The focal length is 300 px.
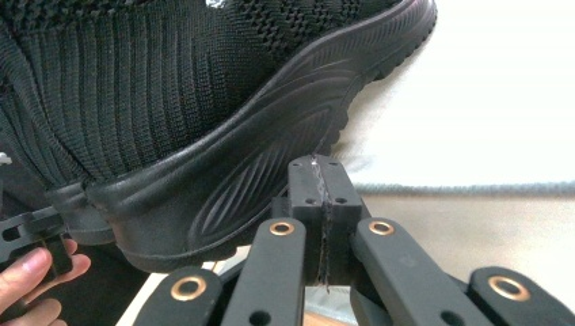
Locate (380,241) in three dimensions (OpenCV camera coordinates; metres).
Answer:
(0.023, 0.019, 0.071)

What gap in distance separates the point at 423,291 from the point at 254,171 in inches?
3.53

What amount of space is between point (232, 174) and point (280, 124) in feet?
0.11

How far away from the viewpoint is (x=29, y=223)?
7.50 inches

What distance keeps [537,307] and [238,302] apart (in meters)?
0.06

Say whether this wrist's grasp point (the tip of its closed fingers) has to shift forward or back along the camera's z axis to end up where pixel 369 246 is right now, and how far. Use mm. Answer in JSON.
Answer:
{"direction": "back", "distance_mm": 42}

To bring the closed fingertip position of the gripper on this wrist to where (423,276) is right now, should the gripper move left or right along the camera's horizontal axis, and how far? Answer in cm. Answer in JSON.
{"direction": "right", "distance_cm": 2.0}

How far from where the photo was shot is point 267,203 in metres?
0.14

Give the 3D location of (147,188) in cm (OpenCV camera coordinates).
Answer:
(-5.9, 1.1, 12.5)

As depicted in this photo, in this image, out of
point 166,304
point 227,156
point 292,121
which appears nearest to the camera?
point 166,304

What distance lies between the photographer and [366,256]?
0.234ft

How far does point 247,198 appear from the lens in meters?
0.13

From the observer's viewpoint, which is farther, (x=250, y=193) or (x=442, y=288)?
(x=250, y=193)

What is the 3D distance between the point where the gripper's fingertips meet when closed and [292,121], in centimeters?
4.7

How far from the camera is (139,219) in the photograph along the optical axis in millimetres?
129

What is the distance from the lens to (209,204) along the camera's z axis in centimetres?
12.3

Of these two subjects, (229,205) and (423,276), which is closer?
(423,276)

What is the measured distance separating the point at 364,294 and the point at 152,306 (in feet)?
0.17

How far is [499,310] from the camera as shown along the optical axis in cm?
5.5

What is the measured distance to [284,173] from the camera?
0.15 m

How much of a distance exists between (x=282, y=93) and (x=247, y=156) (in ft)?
0.11

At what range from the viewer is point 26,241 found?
19.0cm

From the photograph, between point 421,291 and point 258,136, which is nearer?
point 421,291

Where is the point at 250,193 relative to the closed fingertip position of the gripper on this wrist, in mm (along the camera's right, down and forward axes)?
(-25, 7, 20)

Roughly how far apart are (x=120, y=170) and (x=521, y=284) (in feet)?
0.45

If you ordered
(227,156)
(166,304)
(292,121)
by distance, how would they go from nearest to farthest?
(166,304), (227,156), (292,121)

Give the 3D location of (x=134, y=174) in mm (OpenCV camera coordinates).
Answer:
(-64, 5, 124)
